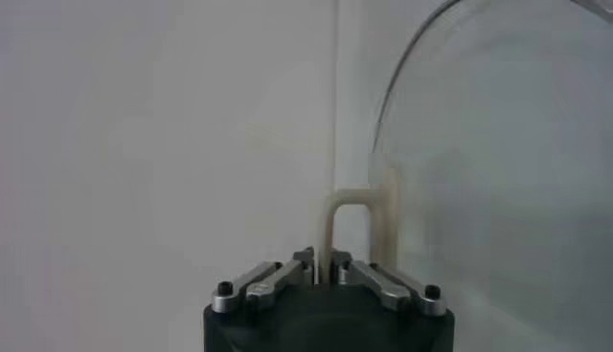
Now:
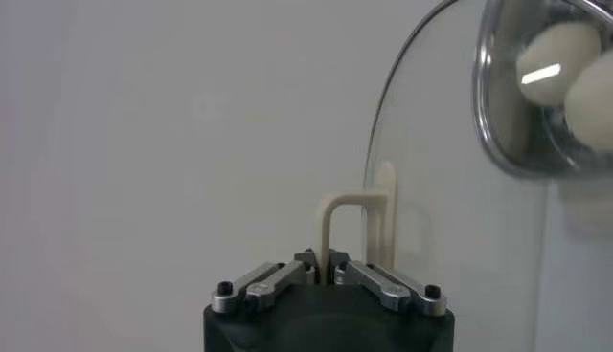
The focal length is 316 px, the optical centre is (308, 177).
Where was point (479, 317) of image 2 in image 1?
[287, 163]
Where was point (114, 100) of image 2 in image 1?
out of view
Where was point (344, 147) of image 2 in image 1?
[140, 18]
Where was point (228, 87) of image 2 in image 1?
out of view
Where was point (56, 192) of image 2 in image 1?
out of view
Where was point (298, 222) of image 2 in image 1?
[104, 100]
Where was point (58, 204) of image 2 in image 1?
out of view
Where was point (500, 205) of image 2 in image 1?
[296, 58]
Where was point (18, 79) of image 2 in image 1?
out of view
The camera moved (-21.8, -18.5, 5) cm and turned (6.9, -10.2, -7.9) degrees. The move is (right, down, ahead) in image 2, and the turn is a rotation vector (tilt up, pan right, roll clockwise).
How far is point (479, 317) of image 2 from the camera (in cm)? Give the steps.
Same point in image 1: (287, 163)
Lens distortion: small
Without the rotation = (287, 163) rotated by (-6.9, 10.2, 7.9) degrees = (343, 202)
Shift in x = 343 - 479 = -136 px
Pixels from centre = 343 - 308 = 35 px
Depth = (focal length · move right - pixels from centre · move ahead) / shift = (316 · (-21.8) - 35 · 5) / (-136) = (-6888.8 - 175) / (-136) = -7063.8 / (-136) = 51.9 cm
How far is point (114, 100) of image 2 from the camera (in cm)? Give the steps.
Same point in image 1: out of view, so can't triangulate
Depth by eye ≈ 59.6 cm
